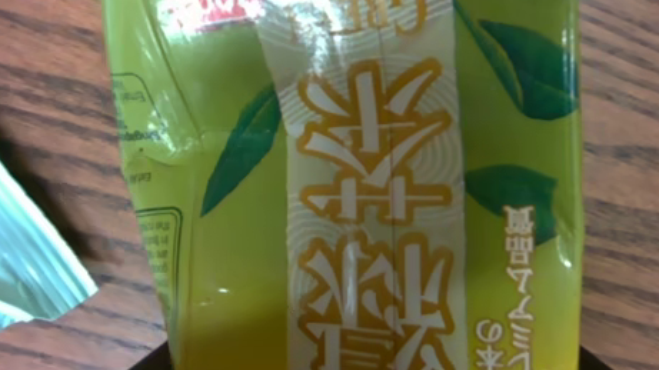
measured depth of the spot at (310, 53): 6.1 cm
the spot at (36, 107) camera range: 9.8 cm
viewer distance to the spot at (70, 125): 9.8 cm
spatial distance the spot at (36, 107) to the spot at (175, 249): 5.5 cm
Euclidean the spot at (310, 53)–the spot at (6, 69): 7.2 cm
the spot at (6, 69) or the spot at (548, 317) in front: the spot at (548, 317)
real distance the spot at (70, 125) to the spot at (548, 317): 9.4 cm
